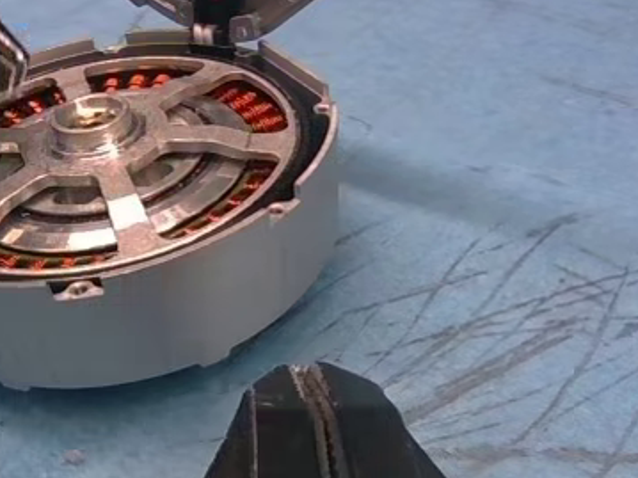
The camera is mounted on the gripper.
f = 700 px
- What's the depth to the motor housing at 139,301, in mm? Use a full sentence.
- In camera coordinates, the motor housing at 139,301 has a depth of 115 millimeters.
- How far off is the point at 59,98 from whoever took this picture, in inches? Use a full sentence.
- The estimated depth of the point at 59,98 from the camera is 6.7 inches.
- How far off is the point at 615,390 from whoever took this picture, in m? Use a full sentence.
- The camera is separated from the point at 615,390 by 0.135 meters.
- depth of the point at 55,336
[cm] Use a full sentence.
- From the lens, the point at 55,336 is about 11.4 centimeters away.
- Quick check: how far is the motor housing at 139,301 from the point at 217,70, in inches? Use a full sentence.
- The distance of the motor housing at 139,301 from the point at 217,70 is about 2.9 inches.
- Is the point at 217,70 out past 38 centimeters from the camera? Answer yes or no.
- No
